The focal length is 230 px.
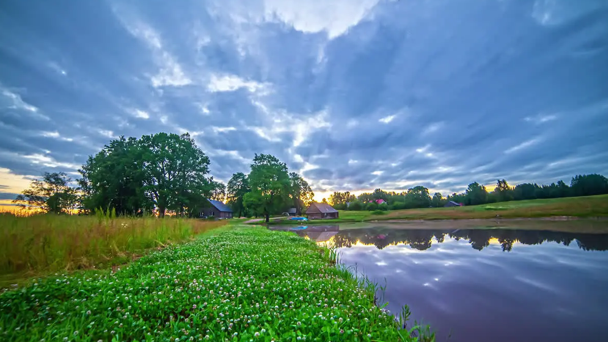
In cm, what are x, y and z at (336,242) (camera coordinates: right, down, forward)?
(280, 620, 1978)

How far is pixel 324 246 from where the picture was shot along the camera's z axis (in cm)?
1610

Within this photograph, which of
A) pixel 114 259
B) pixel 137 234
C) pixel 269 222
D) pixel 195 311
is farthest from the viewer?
pixel 269 222

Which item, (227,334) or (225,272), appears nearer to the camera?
(227,334)

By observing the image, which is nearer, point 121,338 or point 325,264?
point 121,338

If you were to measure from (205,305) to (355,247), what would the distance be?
44.3 ft

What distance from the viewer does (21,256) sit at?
623cm

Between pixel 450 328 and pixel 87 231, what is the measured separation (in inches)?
463

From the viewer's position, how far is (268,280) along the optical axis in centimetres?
640

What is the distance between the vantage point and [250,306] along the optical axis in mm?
4640

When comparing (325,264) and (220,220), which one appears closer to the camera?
(325,264)

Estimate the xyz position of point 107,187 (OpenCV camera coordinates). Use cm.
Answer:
(-3239, 278, 3875)

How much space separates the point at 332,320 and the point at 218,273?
13.8 feet

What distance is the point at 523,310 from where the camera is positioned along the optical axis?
18.7 feet

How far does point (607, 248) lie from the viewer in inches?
478

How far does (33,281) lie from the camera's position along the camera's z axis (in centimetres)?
484

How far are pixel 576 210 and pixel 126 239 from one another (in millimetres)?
56806

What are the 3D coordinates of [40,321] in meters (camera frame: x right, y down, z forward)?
(-4.16, 2.38, 3.72)

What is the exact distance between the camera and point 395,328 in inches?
171

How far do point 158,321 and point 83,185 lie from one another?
205ft

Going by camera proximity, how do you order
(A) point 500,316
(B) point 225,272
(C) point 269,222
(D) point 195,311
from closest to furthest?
(D) point 195,311 → (A) point 500,316 → (B) point 225,272 → (C) point 269,222

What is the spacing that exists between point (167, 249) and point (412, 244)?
50.9 feet

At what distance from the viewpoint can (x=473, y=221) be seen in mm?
38675
